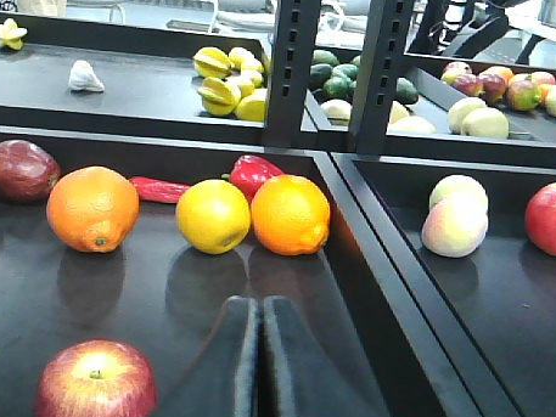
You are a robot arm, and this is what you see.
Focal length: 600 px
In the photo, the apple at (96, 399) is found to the left of the gripper.
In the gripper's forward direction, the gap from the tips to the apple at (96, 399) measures 21 cm.
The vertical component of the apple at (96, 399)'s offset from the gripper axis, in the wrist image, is 18 cm down.
